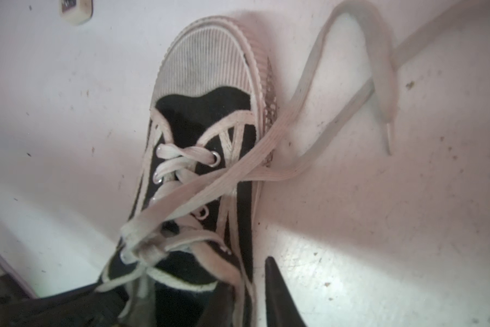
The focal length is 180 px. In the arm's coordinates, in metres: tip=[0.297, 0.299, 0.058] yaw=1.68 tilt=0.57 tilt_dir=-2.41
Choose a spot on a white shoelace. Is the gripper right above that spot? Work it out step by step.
White shoelace: pixel (180, 200)
Going straight down, the gripper lands at: (277, 233)
Error right in the picture: about -0.037 m
Error up in the picture: about 0.032 m
Picture right, in the arm's axes = (cos(yaw), sin(yaw)) = (cos(1.68), sin(1.68)) = (-0.109, 0.994)
Picture up, in the arm's axes = (-sin(yaw), cos(yaw)) = (-0.994, -0.109)
Move = error right * picture right + error up * picture up = -0.037 * (-0.109, 0.994) + 0.032 * (-0.994, -0.109) = (-0.028, -0.040) m
Goal = tip + move = (0.297, 0.299) + (-0.028, -0.040) = (0.269, 0.259) m
Distance to move = sqrt((-0.028)^2 + (-0.040)^2) = 0.049 m
Lined up (within 0.02 m)? 0.049 >= 0.02, so no
